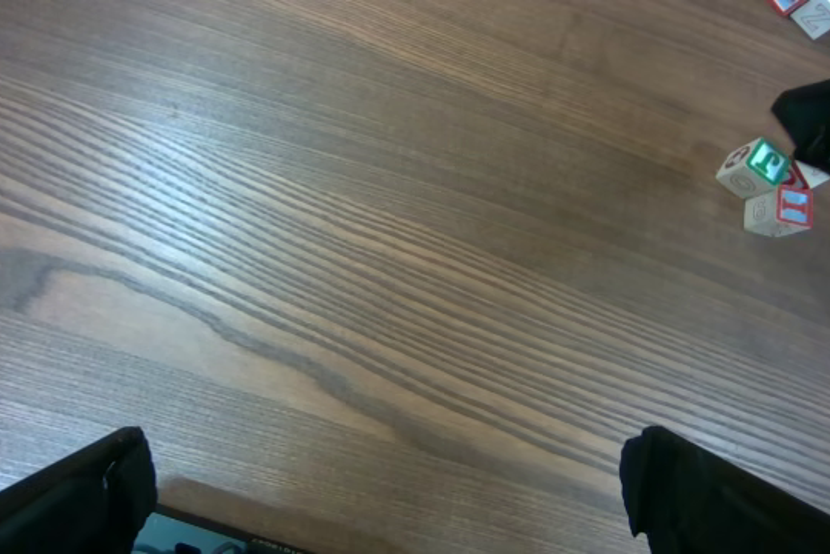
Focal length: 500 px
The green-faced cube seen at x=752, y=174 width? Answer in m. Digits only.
0.039
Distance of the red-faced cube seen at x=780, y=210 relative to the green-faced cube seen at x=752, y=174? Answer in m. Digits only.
0.032
